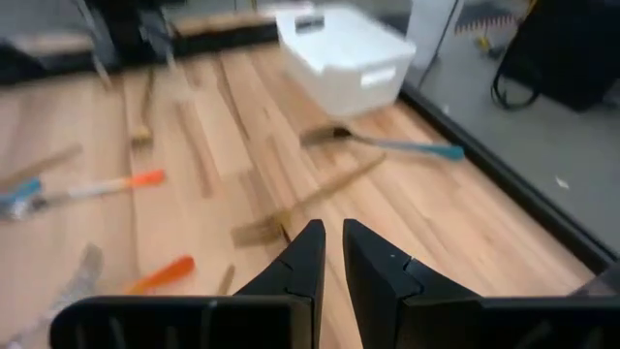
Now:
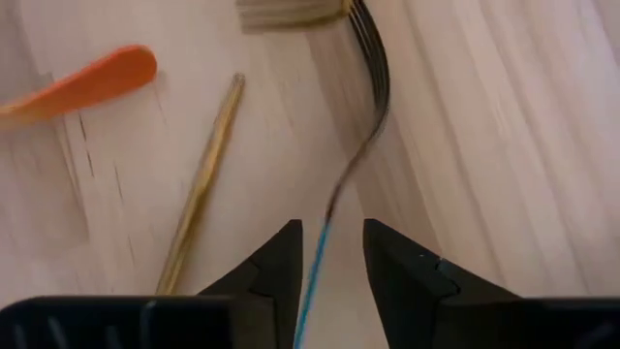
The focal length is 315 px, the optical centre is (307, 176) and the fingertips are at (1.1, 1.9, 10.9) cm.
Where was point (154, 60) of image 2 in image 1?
[193, 260]
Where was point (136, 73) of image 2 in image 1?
[184, 266]
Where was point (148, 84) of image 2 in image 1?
[190, 272]
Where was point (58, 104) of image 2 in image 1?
[148, 283]
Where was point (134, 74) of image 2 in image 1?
[184, 267]
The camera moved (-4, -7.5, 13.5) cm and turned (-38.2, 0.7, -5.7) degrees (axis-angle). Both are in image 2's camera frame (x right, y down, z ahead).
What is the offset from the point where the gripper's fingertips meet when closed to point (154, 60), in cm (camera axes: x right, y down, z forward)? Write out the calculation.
In image 1: (193, 260)
Lens distortion: small, but the shift is too small to rely on once the turn is undone
Estimated depth ≈ 12.5 cm
Right of the camera = (x - centre x) * depth / focal length = (154 - 307) * 12.5 / 315 = -6.1 cm
Down from the camera = (y - centre y) * depth / focal length = (60 - 176) * 12.5 / 315 = -4.6 cm
From the fingertips = (right, down, depth) - fingertips = (-6.1, -4.6, 12.5) - (1.1, 1.9, 10.9) = (-7.2, -6.5, 1.6) cm
Would the fingertips close on that exact spot? no
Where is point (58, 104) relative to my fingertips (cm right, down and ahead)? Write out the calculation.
In image 1: (148, 283)
Lens distortion: small
With the camera's turn undone = (148, 283) rotated by (38.2, -0.7, 5.7) degrees = (141, 48)
Disparity in x = 141 - 58 = 83 px
Pixels from centre = 141 - 307 = -166 px
Depth = (focal length * move right - pixels from centre * move ahead) / disparity = (315 * (-4) - (-166) * 13.5) / 83 = (-1260 - (-2241)) / 83 = 981 / 83 = 11.8 cm
Right of the camera ≈ -9.5 cm
Down from the camera ≈ -2.7 cm
From the fingertips = (right, down, depth) - fingertips = (-9.5, -2.7, 11.8) - (1.1, 1.9, 10.9) = (-10.6, -4.6, 0.9) cm
Would the fingertips close on that exact spot? no
